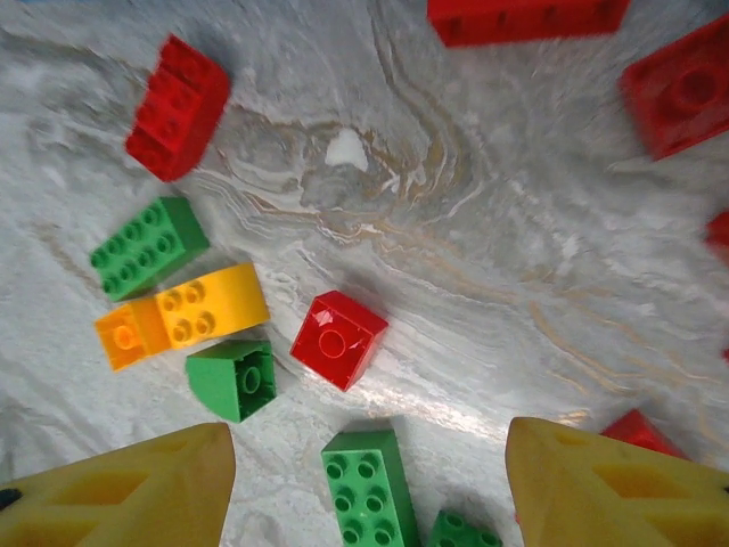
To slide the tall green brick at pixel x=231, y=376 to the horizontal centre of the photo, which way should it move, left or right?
right

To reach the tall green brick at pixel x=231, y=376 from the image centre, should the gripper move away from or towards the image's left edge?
towards

